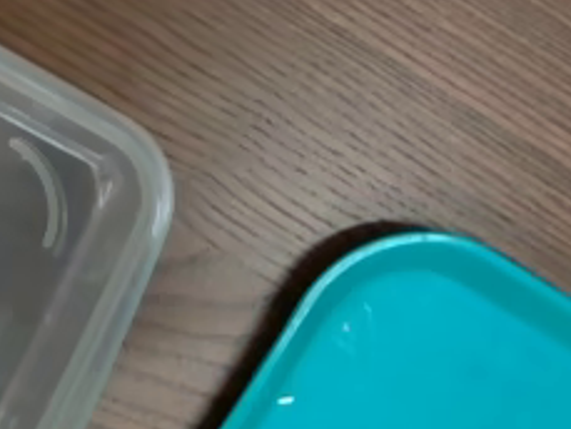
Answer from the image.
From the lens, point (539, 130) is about 31.1 cm away.
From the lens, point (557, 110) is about 31.2 cm away.
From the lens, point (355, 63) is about 29.4 cm away.
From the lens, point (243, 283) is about 29.0 cm away.
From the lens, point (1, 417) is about 27.0 cm away.
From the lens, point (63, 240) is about 26.9 cm away.
